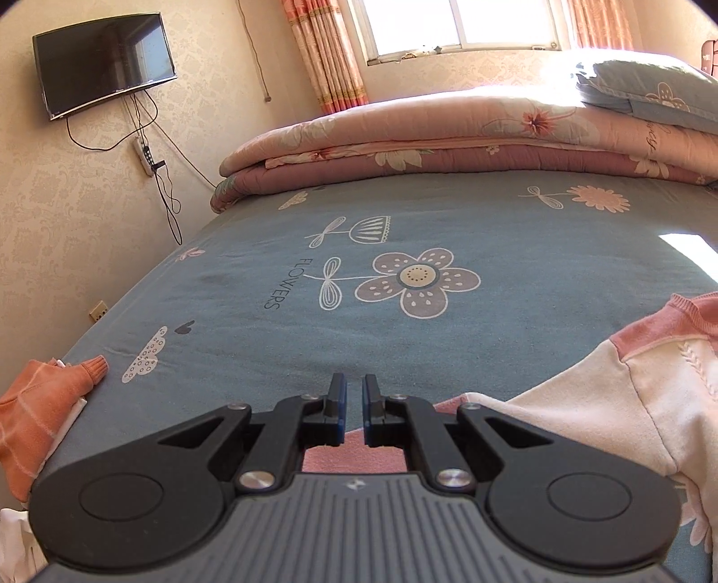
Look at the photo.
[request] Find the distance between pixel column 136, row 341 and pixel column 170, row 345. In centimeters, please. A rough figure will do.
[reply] Around 11 centimetres
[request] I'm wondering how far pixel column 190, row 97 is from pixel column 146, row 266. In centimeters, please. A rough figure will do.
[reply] Around 97 centimetres
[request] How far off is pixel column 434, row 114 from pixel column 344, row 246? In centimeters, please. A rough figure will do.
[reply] Around 48 centimetres
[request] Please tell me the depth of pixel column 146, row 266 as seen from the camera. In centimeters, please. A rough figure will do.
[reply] Around 131 centimetres
